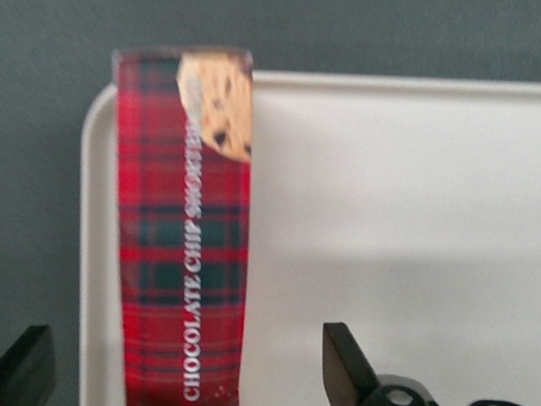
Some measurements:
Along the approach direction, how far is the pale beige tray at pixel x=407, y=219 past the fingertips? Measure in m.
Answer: 0.050 meters
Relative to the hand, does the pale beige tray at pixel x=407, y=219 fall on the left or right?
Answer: right
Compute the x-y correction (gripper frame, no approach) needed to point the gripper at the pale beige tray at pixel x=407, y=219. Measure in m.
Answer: right 0.098 meters and up 0.025 meters
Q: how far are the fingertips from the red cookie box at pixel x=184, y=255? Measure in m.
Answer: 0.042 meters
